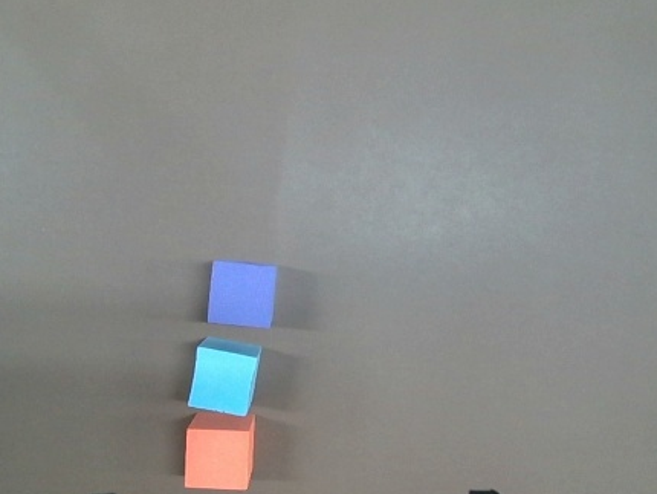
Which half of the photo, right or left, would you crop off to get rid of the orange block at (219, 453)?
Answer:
Left.
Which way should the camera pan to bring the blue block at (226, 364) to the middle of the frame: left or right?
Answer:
Left.
